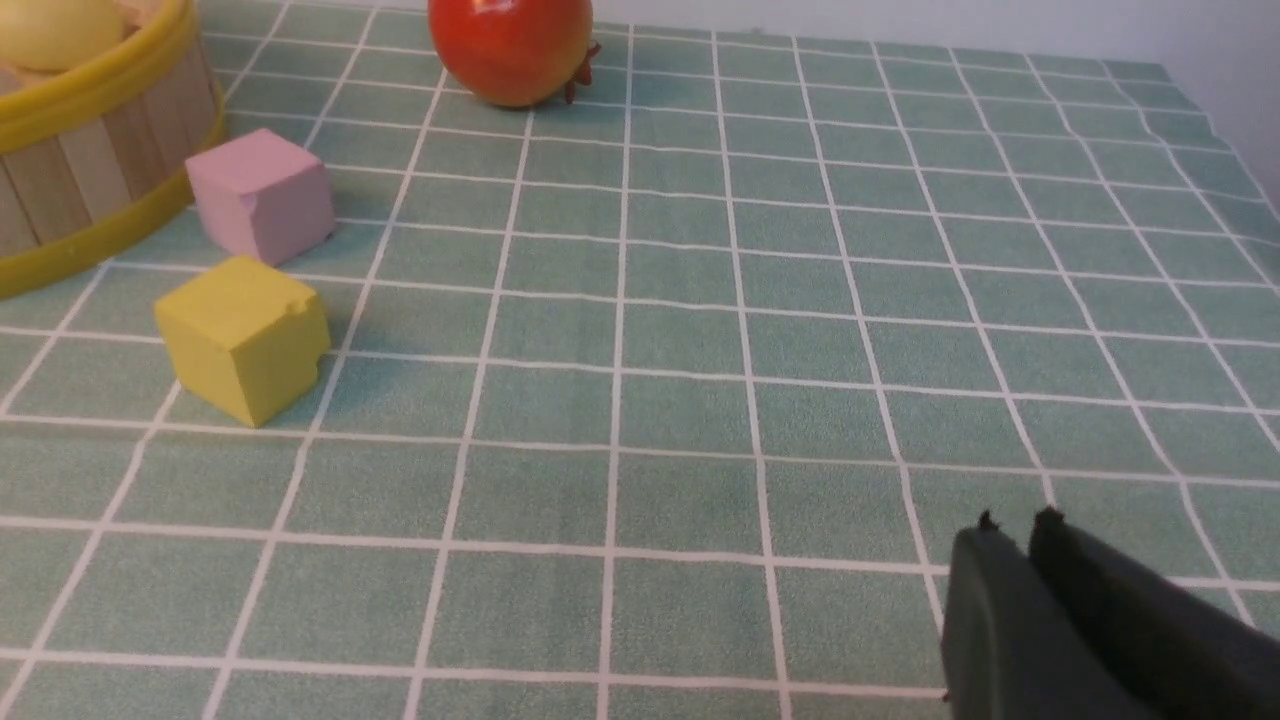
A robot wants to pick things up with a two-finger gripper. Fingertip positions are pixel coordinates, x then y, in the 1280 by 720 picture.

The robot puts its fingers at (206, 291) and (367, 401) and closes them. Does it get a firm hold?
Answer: Yes

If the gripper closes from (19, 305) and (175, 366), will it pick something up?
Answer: No

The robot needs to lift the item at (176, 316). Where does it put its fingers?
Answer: [[157, 337], [304, 423]]

